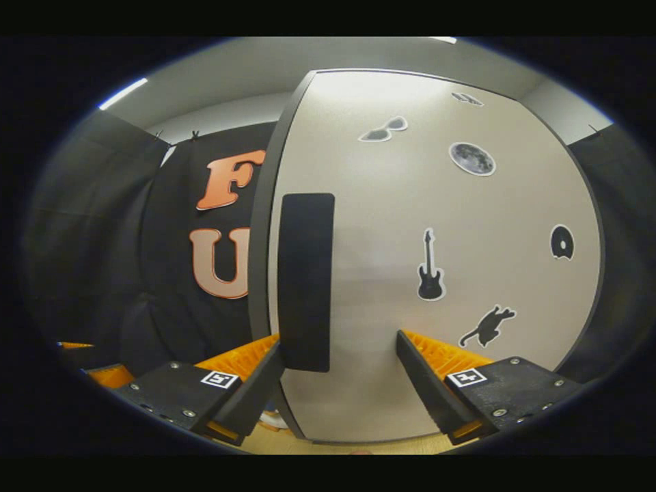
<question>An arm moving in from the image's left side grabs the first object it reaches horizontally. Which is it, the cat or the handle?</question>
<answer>the handle</answer>
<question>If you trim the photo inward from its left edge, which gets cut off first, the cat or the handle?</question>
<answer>the handle</answer>
